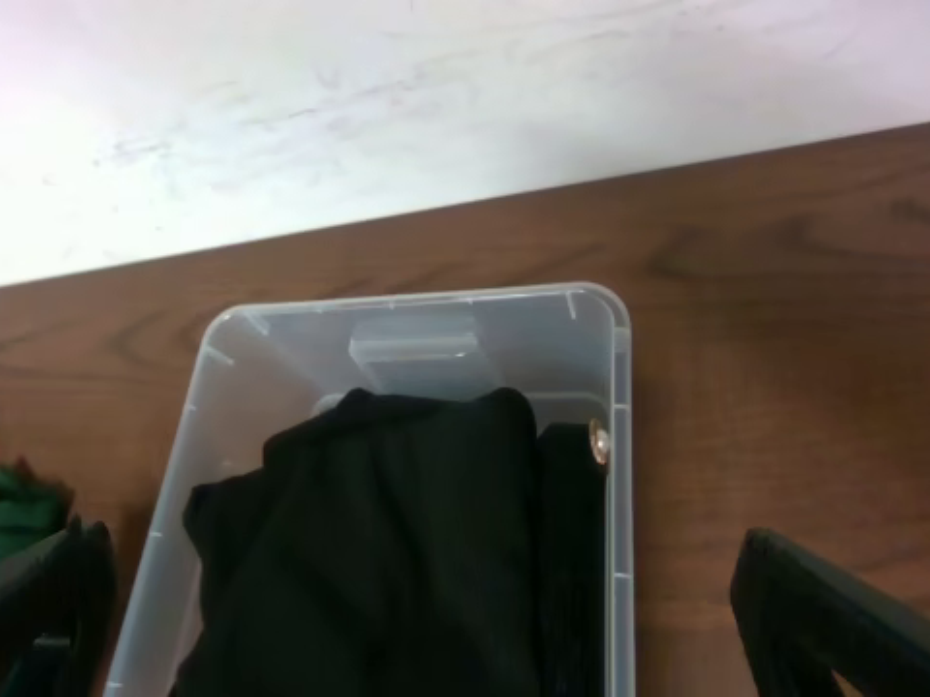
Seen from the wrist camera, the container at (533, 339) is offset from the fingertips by 6.8 cm to the right.
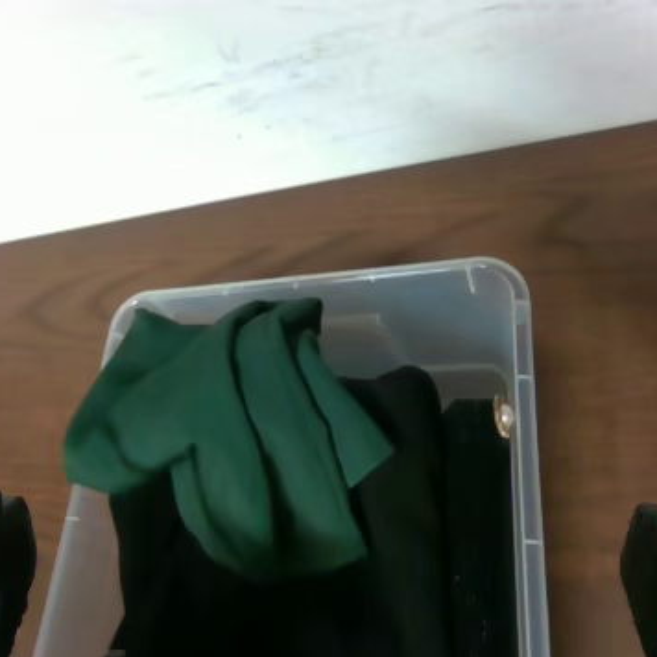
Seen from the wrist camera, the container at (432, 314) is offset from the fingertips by 6.9 cm to the right.
